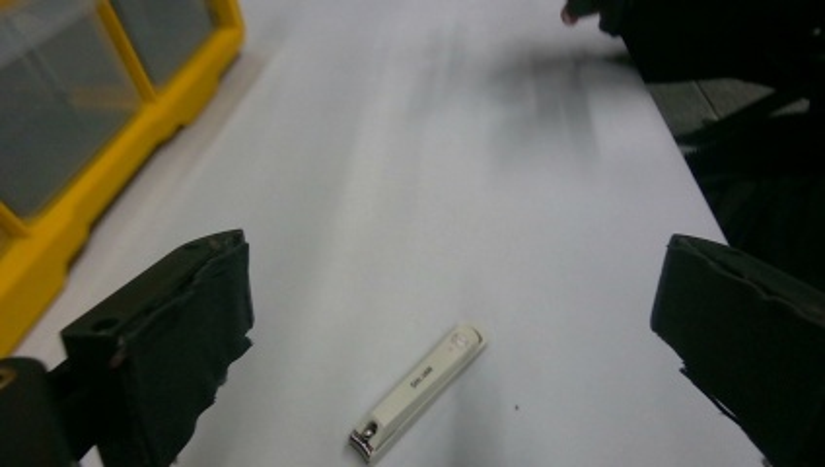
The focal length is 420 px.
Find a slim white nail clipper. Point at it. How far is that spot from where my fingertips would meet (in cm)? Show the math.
Where the fingertips would meet: pixel (448, 261), depth ≈ 11.4 cm
Slim white nail clipper: pixel (388, 421), depth ≈ 15.4 cm
Forward = object depth - fingertip depth = 15.4 - 11.4 = 4.0 cm
Right of the fingertips ≈ -1.9 cm
Down from the fingertips ≈ 6.1 cm
Distance = sqrt(forward^2 + right^2 + down^2) = sqrt(4.0^2 + (-1.9)^2 + 6.1^2) = 7.5 cm
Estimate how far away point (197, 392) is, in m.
0.074
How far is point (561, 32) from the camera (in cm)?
41.3
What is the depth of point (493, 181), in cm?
26.6
